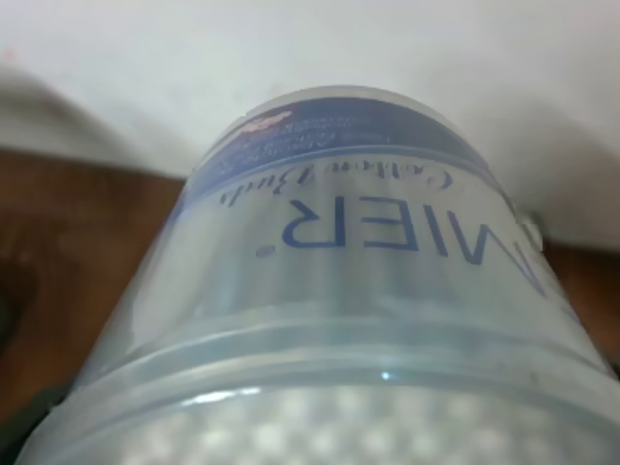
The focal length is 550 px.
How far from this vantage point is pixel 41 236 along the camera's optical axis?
0.629 metres

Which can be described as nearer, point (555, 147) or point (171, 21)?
point (555, 147)

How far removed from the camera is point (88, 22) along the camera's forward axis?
0.430m

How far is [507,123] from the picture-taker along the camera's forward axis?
35.6 centimetres

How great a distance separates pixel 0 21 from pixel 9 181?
0.889ft

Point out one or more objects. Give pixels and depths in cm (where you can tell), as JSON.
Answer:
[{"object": "wall", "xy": [523, 36], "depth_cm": 29.3}, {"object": "clear plastic cotton-bud tub", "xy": [354, 288]}]

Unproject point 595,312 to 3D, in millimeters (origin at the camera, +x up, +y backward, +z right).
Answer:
(-65, -429, 231)

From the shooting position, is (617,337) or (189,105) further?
(189,105)

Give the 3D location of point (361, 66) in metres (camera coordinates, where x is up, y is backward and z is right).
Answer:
(0.112, -0.361, 0.035)

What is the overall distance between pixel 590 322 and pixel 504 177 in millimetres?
139

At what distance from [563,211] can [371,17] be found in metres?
0.221

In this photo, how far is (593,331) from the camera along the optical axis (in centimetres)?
42.4

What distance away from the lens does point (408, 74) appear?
35.2cm

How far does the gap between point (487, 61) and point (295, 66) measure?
0.448ft

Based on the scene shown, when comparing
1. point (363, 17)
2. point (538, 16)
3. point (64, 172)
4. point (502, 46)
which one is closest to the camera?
point (538, 16)

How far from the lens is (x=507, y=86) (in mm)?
328

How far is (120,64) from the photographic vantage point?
0.464 metres

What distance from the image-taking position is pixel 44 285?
59.0 centimetres
